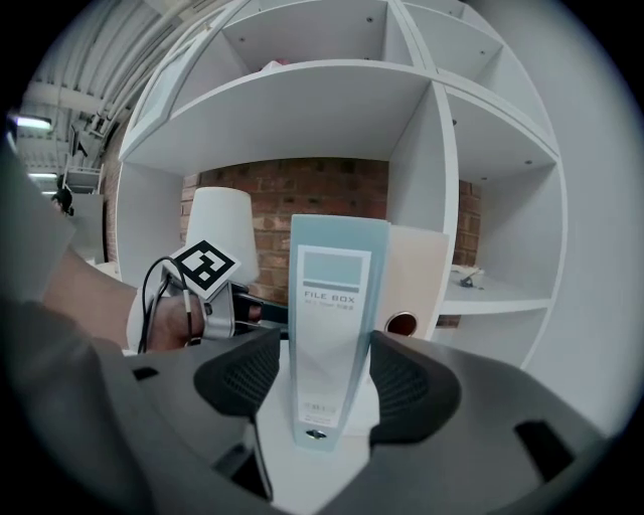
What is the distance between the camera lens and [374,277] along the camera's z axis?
74 millimetres

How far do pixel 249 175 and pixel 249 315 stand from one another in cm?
47.6

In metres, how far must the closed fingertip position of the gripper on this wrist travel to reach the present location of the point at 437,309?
0.117

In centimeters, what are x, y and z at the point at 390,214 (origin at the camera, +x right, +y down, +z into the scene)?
(13.6, -8.8, 29.4)

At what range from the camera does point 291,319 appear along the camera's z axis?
0.273 feet

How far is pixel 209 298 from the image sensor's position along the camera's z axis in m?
0.120

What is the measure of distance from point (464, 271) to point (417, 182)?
22.9 centimetres

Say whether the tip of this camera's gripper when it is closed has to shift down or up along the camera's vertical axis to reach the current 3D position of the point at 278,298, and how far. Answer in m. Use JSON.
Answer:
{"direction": "down", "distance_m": 0.086}

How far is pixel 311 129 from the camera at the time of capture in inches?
9.15

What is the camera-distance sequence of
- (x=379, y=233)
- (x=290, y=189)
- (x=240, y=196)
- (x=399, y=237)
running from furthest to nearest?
(x=290, y=189) → (x=240, y=196) → (x=399, y=237) → (x=379, y=233)

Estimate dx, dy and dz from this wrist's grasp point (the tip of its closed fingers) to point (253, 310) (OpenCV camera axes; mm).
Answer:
(-75, 8, 52)

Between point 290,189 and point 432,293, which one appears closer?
point 432,293

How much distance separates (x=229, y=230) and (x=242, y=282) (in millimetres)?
93

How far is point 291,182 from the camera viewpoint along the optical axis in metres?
0.429

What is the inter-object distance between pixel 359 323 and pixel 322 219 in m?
0.059

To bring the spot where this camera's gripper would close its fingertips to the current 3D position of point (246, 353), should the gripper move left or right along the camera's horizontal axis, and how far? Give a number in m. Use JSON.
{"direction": "left", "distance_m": 0.029}

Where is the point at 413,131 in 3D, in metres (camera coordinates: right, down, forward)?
(0.129, -0.184, 0.166)

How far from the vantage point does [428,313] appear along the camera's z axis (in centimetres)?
11.1

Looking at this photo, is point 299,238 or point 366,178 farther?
point 366,178

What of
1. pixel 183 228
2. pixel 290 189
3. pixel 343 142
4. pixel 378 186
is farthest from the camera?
pixel 183 228

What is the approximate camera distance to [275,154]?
33.6 cm

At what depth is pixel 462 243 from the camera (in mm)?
379

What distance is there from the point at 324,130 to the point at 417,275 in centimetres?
29.0

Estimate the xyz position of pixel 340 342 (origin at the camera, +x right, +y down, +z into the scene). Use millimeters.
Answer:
(9, 50, 82)

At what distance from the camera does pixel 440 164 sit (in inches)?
4.53

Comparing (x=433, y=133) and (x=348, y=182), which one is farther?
(x=348, y=182)

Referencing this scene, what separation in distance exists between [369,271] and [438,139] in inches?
6.41
